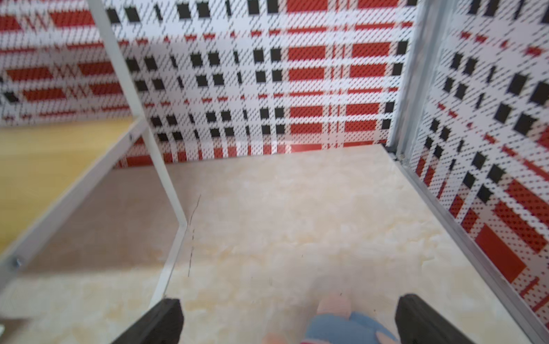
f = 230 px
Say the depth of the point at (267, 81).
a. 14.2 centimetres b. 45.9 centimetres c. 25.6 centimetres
b
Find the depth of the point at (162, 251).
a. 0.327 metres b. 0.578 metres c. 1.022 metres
a
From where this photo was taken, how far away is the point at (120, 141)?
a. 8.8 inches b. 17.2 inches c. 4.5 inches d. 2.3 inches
a
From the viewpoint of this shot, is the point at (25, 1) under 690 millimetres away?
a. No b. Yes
b
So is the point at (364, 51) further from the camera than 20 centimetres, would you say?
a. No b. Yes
b
